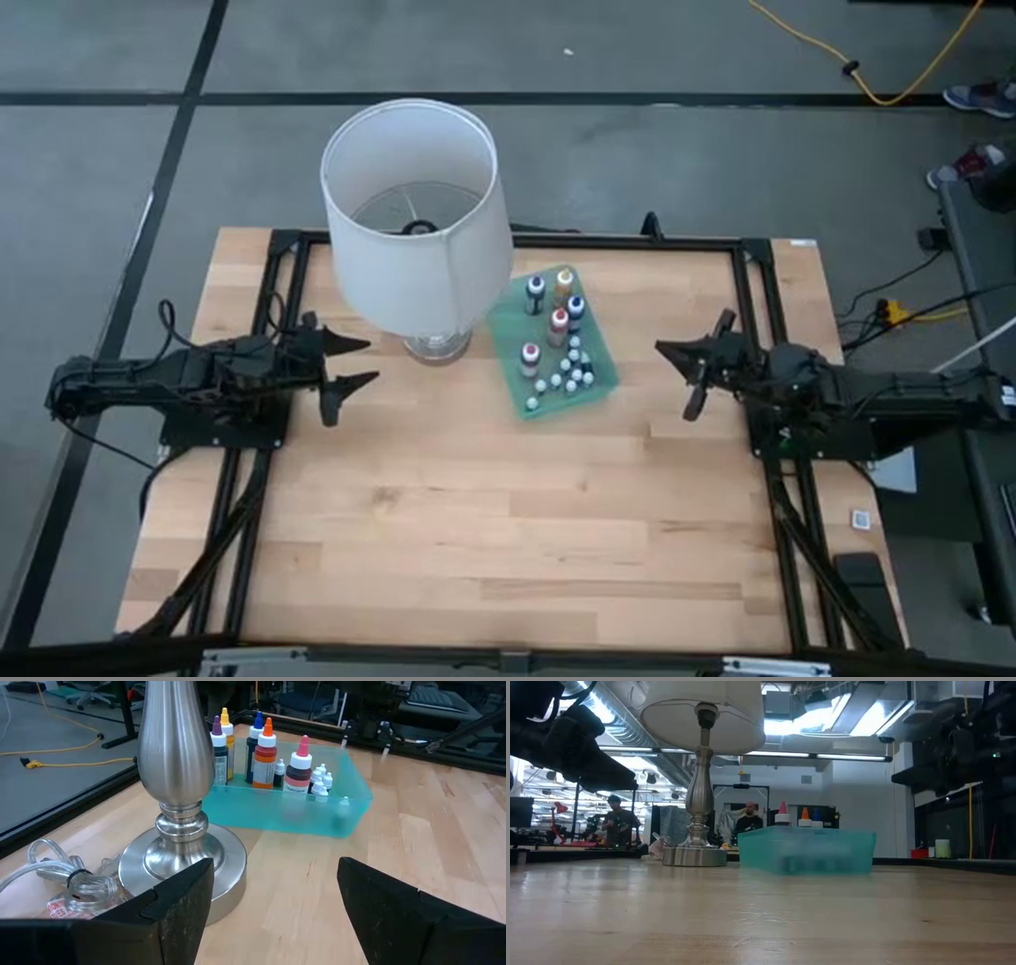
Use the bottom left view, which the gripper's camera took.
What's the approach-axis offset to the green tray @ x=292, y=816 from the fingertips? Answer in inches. 9.1 inches along the approach axis.
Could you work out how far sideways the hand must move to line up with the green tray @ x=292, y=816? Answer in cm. 3.9 centimeters to the right.
